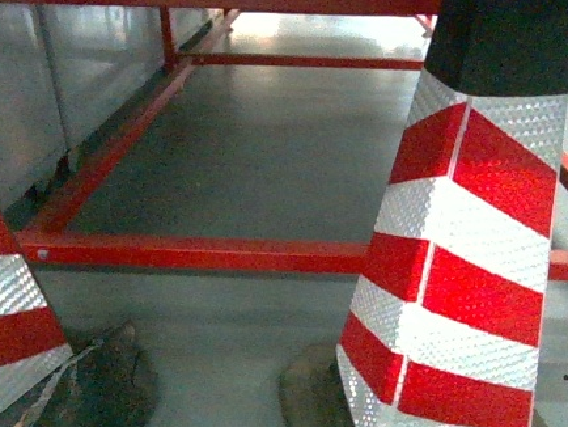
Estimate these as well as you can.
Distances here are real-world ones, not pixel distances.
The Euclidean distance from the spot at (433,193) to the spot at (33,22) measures 42.2 in.
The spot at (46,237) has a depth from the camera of 36.8 in.
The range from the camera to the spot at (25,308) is 23.9 in.
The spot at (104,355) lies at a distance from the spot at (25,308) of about 23.2 in.
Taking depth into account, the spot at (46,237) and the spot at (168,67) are 56.0 in apart.
